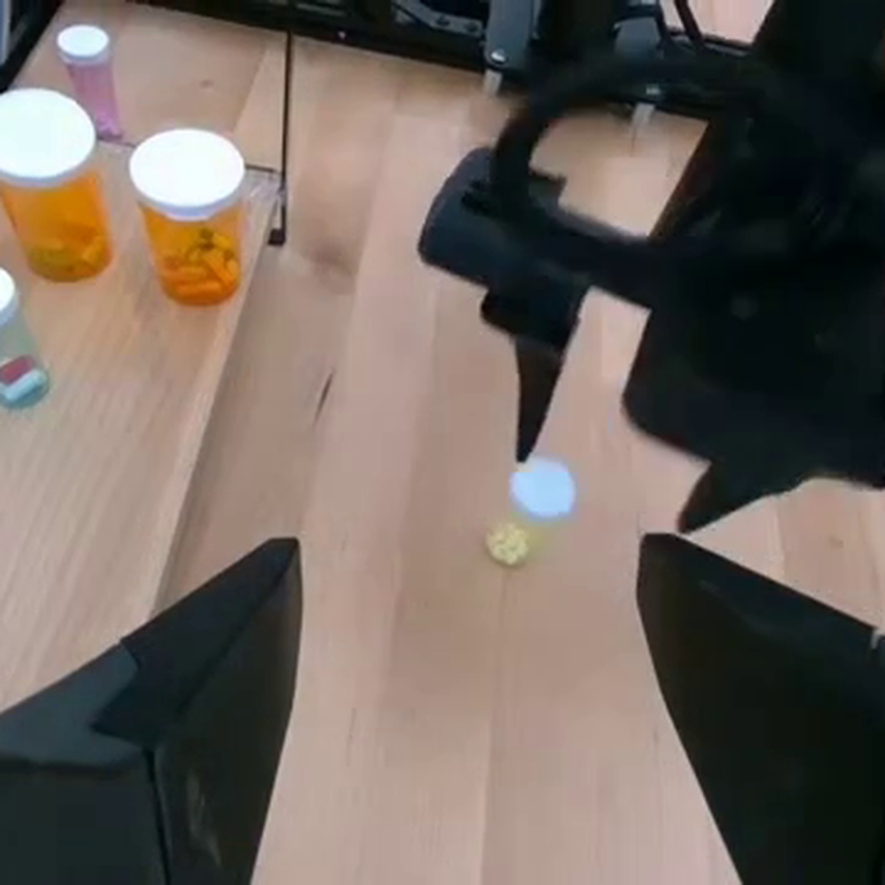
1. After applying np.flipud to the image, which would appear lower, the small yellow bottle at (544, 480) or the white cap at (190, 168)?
the white cap
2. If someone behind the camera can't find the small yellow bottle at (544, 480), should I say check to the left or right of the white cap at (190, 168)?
right
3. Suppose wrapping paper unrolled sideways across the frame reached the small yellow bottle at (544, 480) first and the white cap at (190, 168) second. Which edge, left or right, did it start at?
right
